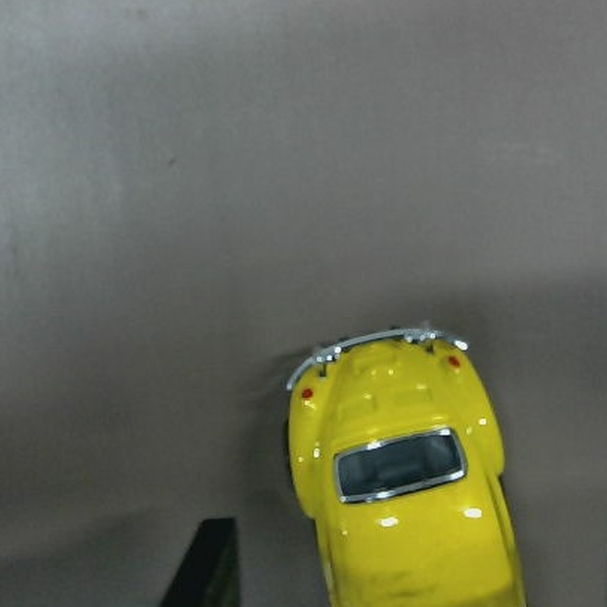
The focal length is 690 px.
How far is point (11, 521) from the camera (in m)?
0.169
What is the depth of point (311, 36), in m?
0.158
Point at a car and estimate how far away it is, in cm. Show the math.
Pixel: (396, 450)
Edges: (313, 519), (499, 483)
Apparent size = sqrt((499 - 313)^2 + (519 - 483)^2) = 189 px
True size ≈ 4.0 cm
Distance = focal length * true size / apparent size = 690 * 4.0 / 189 = 14.6 cm
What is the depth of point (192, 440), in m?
0.169
